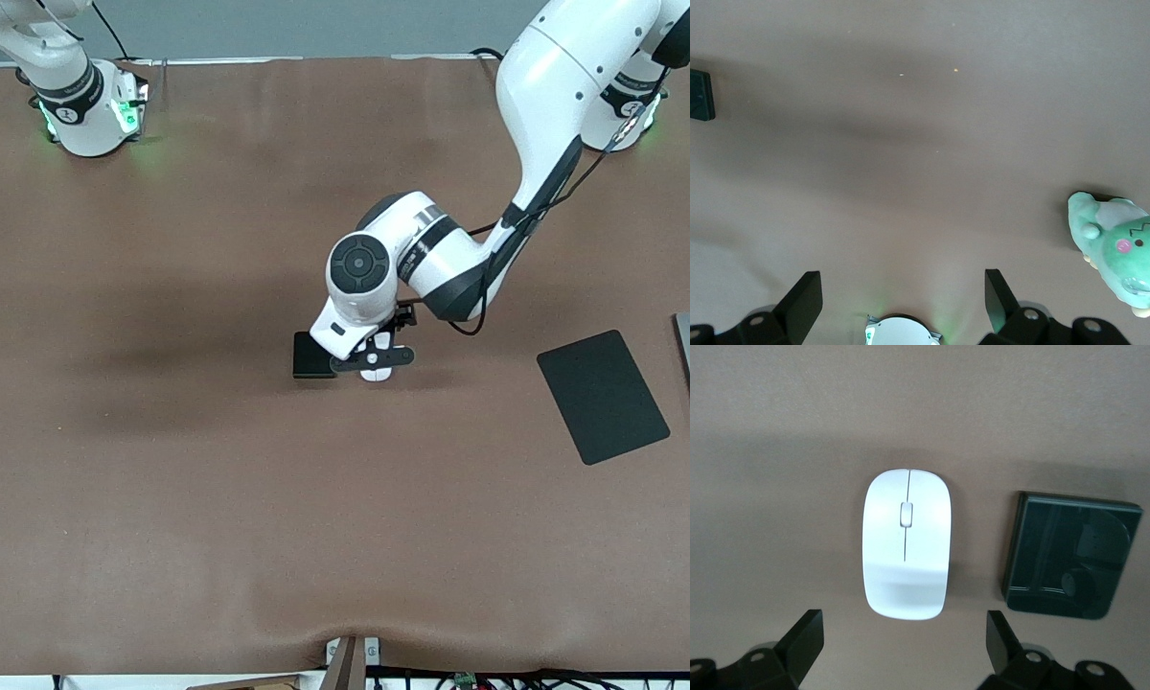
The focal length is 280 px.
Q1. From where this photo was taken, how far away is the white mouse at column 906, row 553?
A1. 175 millimetres.

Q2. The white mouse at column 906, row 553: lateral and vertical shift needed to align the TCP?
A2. Needs 1 millimetre to the right and 40 millimetres up to point at the white mouse at column 906, row 553.

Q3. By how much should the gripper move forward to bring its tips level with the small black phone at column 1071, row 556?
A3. Approx. 18 millimetres.

